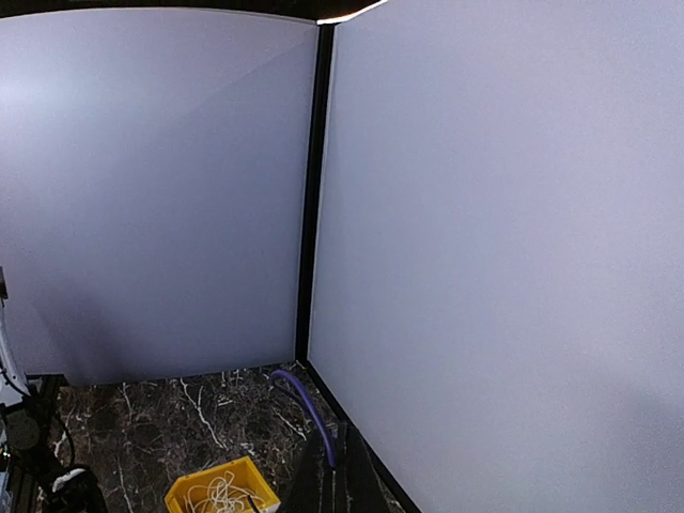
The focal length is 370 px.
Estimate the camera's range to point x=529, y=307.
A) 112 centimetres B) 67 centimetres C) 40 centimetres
C)

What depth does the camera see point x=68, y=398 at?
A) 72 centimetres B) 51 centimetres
A)

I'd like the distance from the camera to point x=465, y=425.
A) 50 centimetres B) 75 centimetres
A)

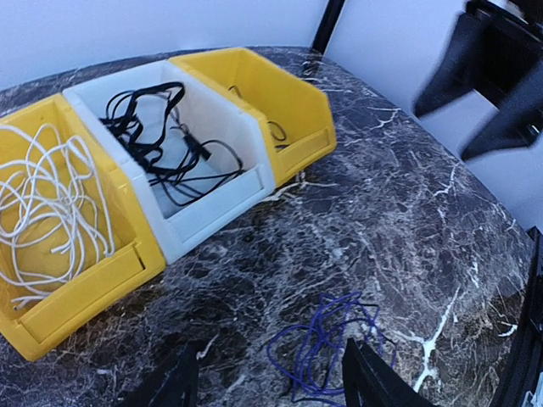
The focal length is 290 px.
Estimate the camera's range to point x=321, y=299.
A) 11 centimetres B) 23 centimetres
B)

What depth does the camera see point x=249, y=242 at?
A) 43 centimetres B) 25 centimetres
B)

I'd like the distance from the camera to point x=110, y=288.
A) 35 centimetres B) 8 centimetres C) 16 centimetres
C)

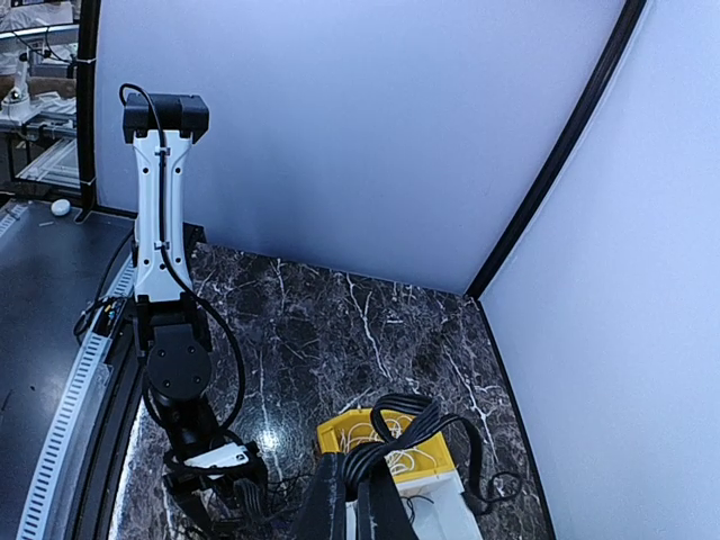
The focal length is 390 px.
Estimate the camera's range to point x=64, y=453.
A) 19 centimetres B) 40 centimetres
B)

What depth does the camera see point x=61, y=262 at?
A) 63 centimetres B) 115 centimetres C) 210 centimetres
A)

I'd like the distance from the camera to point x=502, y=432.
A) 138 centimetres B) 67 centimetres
B)

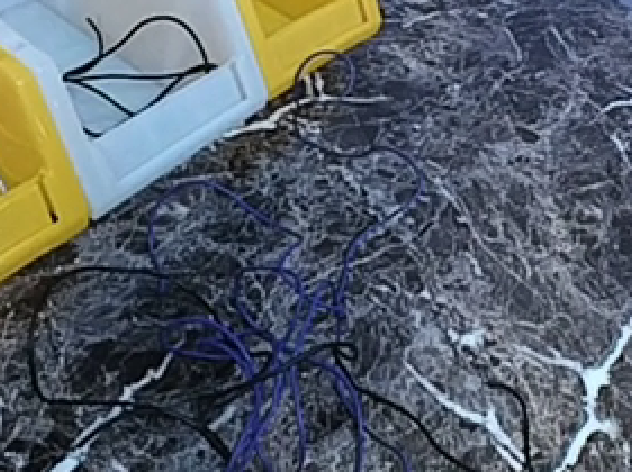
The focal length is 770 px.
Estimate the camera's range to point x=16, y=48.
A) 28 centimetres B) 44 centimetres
A)

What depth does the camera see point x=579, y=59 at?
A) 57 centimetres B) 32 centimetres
A)

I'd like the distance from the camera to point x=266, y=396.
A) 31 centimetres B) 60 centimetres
A)

